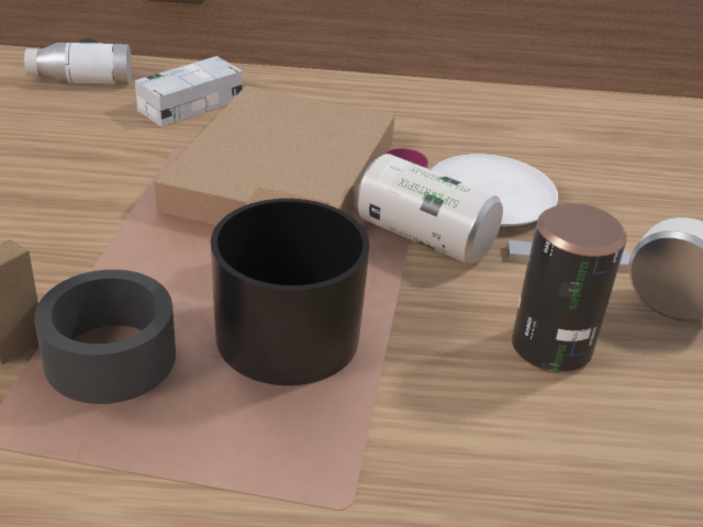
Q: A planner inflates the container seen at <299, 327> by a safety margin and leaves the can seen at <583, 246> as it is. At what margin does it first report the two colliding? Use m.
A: 0.123
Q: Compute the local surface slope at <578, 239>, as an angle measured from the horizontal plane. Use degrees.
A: 1
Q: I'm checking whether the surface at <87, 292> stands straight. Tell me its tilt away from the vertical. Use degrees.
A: 0
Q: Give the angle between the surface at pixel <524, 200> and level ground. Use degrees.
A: 0
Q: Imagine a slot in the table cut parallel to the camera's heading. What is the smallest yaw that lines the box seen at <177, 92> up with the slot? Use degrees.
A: 44
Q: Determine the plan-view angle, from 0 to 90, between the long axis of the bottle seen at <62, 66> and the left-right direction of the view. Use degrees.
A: 5
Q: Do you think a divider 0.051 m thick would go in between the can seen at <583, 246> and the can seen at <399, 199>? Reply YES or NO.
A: YES.
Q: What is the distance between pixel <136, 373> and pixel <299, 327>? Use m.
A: 0.122
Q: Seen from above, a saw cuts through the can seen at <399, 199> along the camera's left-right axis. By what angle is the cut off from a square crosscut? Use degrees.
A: 58
